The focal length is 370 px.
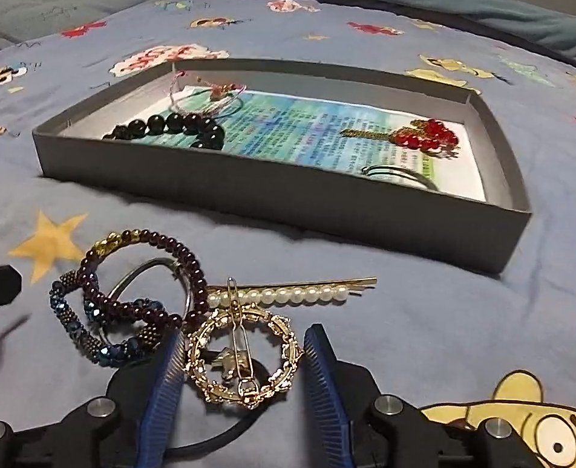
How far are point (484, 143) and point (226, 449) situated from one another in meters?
0.24

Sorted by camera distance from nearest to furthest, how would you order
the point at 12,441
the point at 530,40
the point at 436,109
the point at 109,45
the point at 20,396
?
the point at 12,441
the point at 20,396
the point at 436,109
the point at 109,45
the point at 530,40

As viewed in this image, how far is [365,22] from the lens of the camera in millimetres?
764

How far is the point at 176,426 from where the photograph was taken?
10.9cm

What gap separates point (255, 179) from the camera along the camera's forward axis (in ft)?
0.55

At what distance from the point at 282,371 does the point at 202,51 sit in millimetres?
490

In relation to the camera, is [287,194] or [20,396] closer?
[20,396]

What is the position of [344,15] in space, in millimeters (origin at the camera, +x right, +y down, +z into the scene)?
(160, -558, 831)

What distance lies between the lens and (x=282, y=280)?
0.15 meters

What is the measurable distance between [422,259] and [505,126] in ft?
0.81

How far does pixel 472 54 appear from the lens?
0.61 meters

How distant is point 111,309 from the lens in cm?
13.9

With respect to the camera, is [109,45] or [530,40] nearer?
[109,45]

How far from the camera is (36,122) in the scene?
0.30m

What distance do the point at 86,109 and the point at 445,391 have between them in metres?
0.30

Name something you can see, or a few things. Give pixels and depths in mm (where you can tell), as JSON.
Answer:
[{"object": "gold ring clip", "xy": [243, 364]}, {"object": "purple bead bracelet", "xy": [149, 237]}, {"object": "grey tray", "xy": [276, 189], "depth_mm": 168}, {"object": "pearl hair pin", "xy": [288, 295], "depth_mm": 141}, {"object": "blue beaded bracelet", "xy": [71, 316]}, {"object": "black bead bracelet", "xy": [180, 126]}]

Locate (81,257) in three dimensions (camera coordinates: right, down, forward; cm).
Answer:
(-10.2, 1.1, 16.5)

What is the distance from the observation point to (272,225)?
0.18 m
